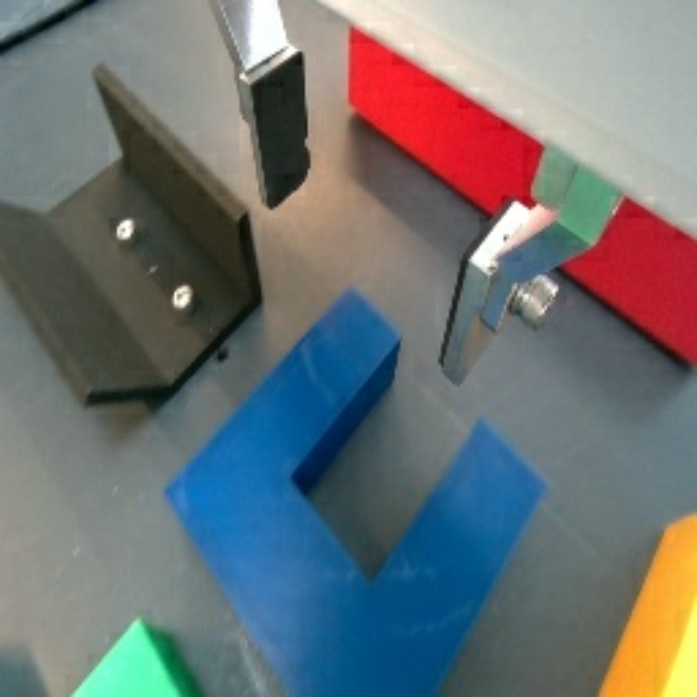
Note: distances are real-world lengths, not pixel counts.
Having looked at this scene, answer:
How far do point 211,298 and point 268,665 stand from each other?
0.129 m

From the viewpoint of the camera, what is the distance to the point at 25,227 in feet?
0.702

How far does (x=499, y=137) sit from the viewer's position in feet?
0.717

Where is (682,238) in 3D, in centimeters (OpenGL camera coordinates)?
(14.7, 3.6, -18.1)

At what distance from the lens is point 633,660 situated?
147 mm

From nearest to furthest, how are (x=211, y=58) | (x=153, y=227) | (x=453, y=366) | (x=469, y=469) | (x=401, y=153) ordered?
(x=453, y=366), (x=469, y=469), (x=153, y=227), (x=401, y=153), (x=211, y=58)

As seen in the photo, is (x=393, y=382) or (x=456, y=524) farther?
(x=393, y=382)

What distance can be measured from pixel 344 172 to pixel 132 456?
169 millimetres

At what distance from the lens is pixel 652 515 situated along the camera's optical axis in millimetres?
181

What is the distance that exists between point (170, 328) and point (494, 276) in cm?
16.0

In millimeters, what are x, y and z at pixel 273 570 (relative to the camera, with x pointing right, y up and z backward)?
(-23, -56, -142)

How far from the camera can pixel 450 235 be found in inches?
9.59

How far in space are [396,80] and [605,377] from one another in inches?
6.53

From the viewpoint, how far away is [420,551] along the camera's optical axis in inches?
5.73

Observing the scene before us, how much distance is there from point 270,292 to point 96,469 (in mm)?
102

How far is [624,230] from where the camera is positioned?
0.646 feet

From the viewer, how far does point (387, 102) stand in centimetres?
25.8

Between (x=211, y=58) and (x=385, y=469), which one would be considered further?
(x=211, y=58)

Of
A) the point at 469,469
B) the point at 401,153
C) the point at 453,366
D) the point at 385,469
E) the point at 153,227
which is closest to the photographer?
the point at 453,366

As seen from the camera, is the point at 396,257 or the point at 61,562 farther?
the point at 396,257

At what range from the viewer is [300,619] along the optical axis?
5.35 inches

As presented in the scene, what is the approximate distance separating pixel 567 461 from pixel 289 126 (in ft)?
0.526

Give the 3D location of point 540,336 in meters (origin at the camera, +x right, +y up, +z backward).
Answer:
(0.102, 0.005, -0.216)
